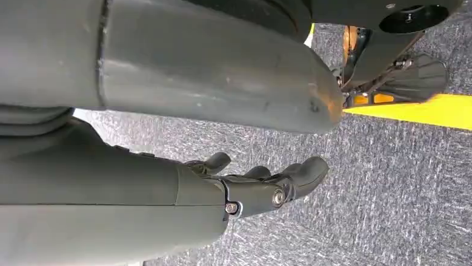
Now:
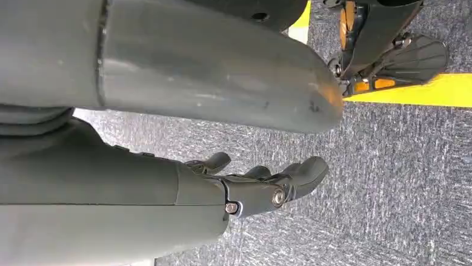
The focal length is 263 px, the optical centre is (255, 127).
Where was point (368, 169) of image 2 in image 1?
[361, 182]
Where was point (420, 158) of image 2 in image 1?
[413, 175]
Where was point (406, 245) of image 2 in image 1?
[393, 259]
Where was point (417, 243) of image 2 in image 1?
[404, 258]
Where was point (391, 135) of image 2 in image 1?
[386, 149]
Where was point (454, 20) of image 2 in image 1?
[456, 41]
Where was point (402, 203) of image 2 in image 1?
[392, 217]
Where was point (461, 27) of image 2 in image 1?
[462, 49]
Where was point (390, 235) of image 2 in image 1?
[378, 248]
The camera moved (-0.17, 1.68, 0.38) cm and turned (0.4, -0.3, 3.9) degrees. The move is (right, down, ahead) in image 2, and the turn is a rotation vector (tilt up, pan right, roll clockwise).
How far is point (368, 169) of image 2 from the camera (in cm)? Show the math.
In image 1: (361, 182)
Lens distortion: small
Corrected for the turn = (361, 182) rotated by (-0.4, 0.3, -3.9) degrees = (366, 177)
Shift in y = 177 - 169 = 8 px, too small to triangulate
Depth by eye ≈ 60.2 cm
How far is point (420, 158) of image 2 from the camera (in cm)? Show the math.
In image 1: (413, 175)
Lens distortion: small
Corrected for the turn = (413, 175) rotated by (-0.4, 0.3, -3.9) degrees = (418, 166)
Shift in y = 166 - 158 = 8 px, too small to triangulate
Depth by eye ≈ 53.2 cm
